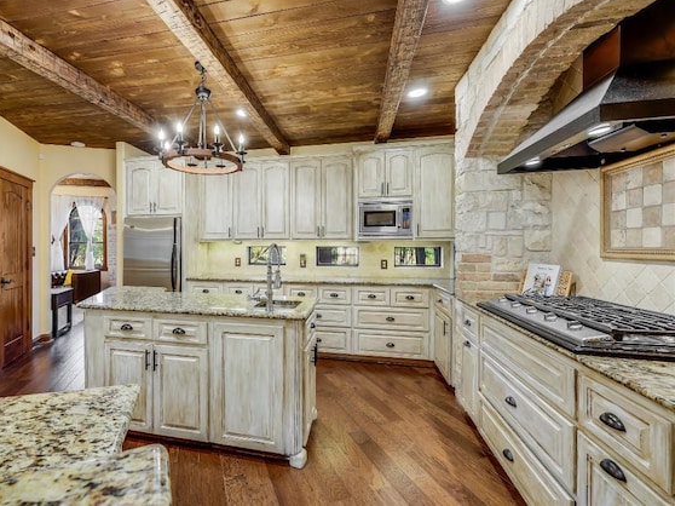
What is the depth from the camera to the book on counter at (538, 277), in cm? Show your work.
Opposite edges: (524, 279), (558, 279)
Real size across the view ≈ 26.1 cm
Size in the image = 558 − 524 = 34 px
Focal length ≈ 350 px
Depth = focal length × real size / size in the image = 350 × 26.1 / 34 = 268.7 cm
